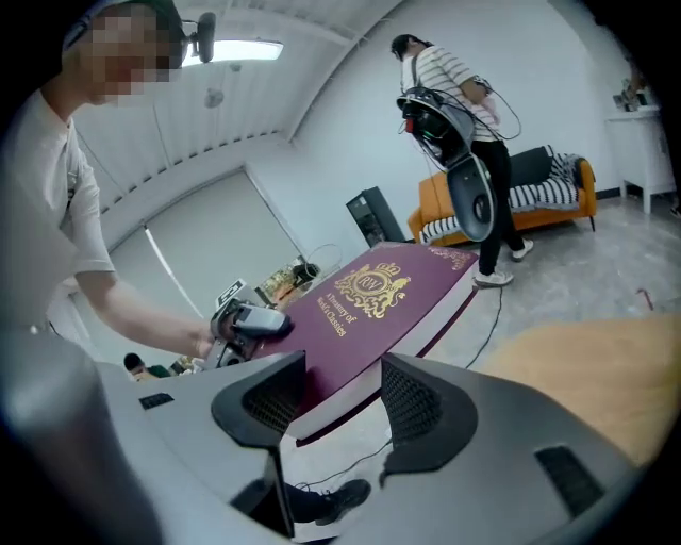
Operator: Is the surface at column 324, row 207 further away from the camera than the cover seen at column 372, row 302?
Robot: yes
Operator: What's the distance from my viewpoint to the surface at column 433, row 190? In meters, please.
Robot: Roughly 1.380 m.
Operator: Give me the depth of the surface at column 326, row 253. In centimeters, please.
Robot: Looks like 258.6 cm.
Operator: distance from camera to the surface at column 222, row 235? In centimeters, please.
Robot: Approximately 188.8 cm.
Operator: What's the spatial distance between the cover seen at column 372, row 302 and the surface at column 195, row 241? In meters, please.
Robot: They're about 2.568 m apart.
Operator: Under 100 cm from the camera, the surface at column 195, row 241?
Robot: no
